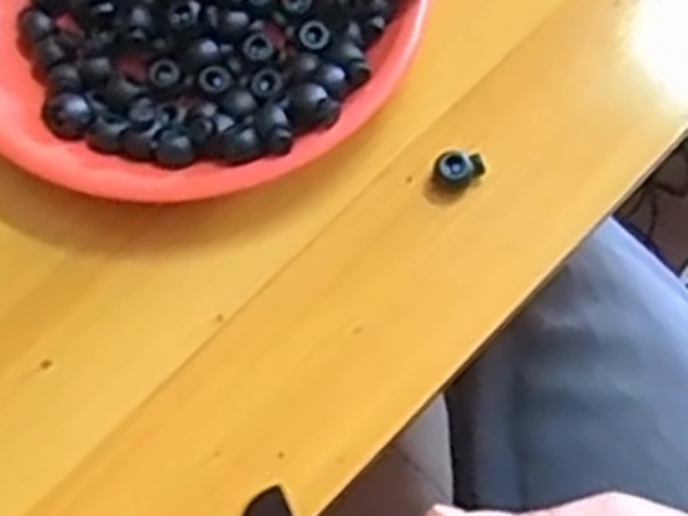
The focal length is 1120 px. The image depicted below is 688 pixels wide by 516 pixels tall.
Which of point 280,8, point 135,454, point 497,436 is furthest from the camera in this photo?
point 497,436

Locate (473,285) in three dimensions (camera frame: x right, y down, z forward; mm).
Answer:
(50, 10, 426)

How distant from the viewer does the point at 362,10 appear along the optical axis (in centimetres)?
44.1

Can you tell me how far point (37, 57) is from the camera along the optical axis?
17.82 inches

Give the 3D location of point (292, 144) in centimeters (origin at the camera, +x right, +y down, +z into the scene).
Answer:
(-1.8, -4.2, 41.4)

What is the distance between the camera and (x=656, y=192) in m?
0.804

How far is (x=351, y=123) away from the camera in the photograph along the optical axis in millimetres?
419

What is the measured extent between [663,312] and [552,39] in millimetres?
169

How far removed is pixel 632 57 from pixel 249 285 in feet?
0.593

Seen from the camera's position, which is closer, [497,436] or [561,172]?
[561,172]

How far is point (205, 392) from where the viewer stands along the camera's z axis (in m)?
0.418

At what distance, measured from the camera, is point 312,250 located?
431 millimetres

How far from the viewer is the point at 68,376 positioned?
1.385ft

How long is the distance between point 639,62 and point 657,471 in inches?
7.52

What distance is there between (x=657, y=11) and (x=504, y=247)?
0.402ft

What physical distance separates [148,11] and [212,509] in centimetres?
19.5

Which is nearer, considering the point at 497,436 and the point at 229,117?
the point at 229,117

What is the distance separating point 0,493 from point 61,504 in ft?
0.072

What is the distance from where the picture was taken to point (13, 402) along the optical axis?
1.380 ft

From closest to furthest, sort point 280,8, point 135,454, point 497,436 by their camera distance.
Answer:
point 135,454 < point 280,8 < point 497,436

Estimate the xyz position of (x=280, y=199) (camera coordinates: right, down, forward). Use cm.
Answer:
(-2.4, -2.3, 43.7)

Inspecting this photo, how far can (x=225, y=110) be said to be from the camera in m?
0.434
